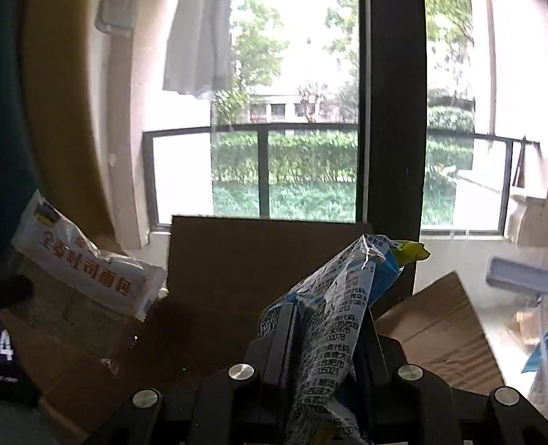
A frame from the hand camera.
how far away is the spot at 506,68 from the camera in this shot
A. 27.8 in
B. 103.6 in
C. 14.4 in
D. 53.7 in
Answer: D
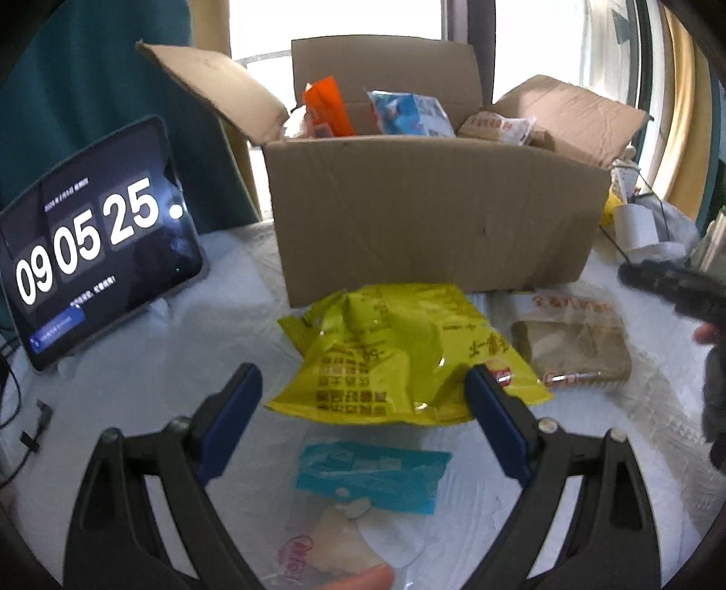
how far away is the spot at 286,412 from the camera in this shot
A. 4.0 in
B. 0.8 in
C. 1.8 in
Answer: A
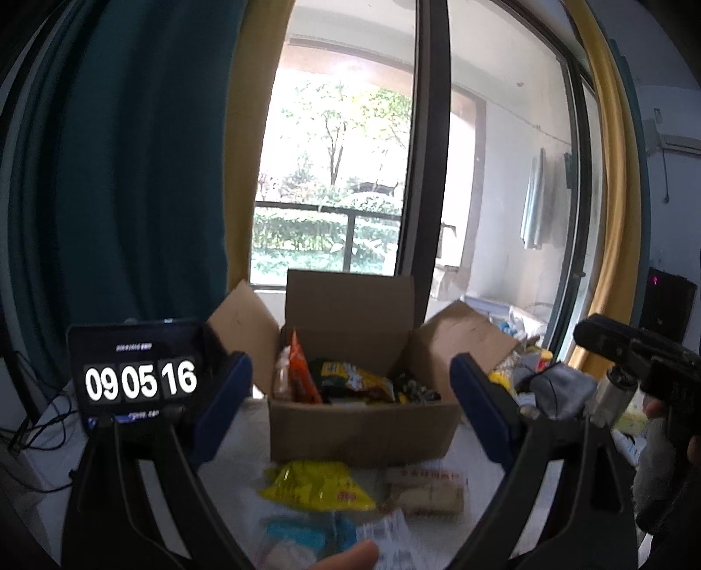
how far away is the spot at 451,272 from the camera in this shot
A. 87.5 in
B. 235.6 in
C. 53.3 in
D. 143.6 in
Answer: A
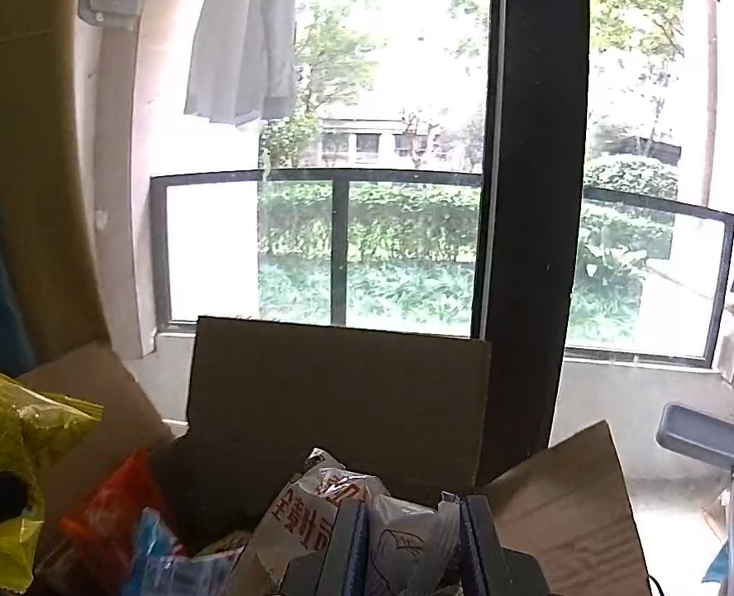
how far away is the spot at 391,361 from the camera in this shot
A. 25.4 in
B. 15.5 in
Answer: B
